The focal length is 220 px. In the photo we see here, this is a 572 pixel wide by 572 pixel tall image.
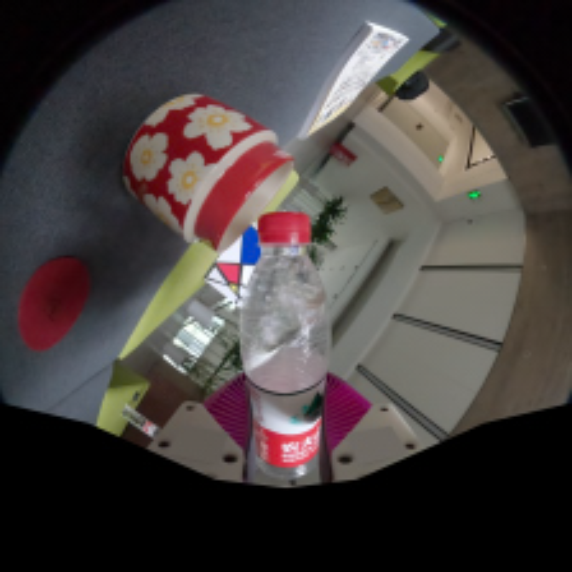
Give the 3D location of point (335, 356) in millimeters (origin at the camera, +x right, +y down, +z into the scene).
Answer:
(1091, 1565, 4688)

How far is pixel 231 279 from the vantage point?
627mm

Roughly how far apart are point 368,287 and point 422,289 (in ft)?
6.803

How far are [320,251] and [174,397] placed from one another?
659.6 centimetres

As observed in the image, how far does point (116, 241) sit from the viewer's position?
0.475ft

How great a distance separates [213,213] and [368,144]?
4.988m

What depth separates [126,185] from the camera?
0.102 metres

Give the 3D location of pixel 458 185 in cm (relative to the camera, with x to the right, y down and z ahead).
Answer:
(348.0, -202.6, 310.7)

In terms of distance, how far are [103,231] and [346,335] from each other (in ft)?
16.862

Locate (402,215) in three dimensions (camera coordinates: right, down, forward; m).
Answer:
(2.961, -1.778, 4.973)

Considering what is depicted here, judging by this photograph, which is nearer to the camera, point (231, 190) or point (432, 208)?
point (231, 190)

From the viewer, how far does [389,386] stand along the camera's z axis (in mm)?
2887

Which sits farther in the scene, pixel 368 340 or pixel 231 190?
pixel 368 340

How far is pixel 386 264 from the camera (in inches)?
221.93

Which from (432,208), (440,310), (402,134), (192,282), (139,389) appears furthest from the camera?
(432,208)

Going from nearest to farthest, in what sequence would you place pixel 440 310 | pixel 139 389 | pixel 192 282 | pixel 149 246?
pixel 149 246 → pixel 192 282 → pixel 139 389 → pixel 440 310

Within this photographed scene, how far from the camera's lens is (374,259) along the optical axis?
6194 mm

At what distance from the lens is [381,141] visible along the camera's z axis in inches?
136.87

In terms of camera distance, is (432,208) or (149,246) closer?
(149,246)

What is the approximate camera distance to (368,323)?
4.498 meters

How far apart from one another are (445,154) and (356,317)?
17.834ft

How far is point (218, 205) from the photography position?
0.324 ft

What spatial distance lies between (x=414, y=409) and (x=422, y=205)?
424.0 cm
